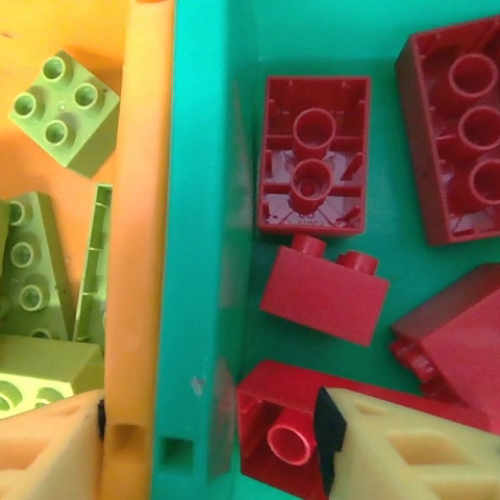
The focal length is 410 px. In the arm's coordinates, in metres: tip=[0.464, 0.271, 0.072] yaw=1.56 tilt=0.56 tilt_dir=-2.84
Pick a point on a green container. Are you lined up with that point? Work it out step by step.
Green container: at (192, 427)
Spot straight below the gripper: (219, 409)
Gap right in the picture ≈ 0.001 m
Gap up in the picture ≈ 0.005 m, ignoring height (the point only appears below the landing spot because of the viewpoint)
Picture right, in the arm's axes = (cos(yaw), sin(yaw)) = (cos(1.56), sin(1.56)) = (0.011, 1.000)
Picture up, in the arm's axes = (-sin(yaw), cos(yaw)) = (-1.000, 0.011)
Move = gap right * picture right + gap up * picture up = 0.001 * (0.011, 1.000) + 0.005 * (-1.000, 0.011) = (-0.005, 0.001) m
Target = tip + move = (0.464, 0.271) + (-0.005, 0.001) = (0.459, 0.272) m
Distance to move = sqrt((-0.005)^2 + 0.001^2) = 0.005 m
Lined up (within 0.02 m)? 0.005 < 0.02, so yes
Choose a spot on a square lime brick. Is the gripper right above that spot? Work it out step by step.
Square lime brick: at (67, 111)
Spot straight below the gripper: (219, 409)
Gap right in the picture ≈ -0.064 m
Gap up in the picture ≈ 0.092 m
Picture right, in the arm's axes = (cos(yaw), sin(yaw)) = (cos(1.56), sin(1.56)) = (0.011, 1.000)
Picture up, in the arm's axes = (-sin(yaw), cos(yaw)) = (-1.000, 0.011)
Move = gap right * picture right + gap up * picture up = -0.064 * (0.011, 1.000) + 0.092 * (-1.000, 0.011) = (-0.093, -0.063) m
Target = tip + move = (0.464, 0.271) + (-0.093, -0.063) = (0.371, 0.208) m
Distance to move = sqrt((-0.093)^2 + (-0.063)^2) = 0.112 m
Lined up (within 0.02 m)? 0.112 >= 0.02, so no
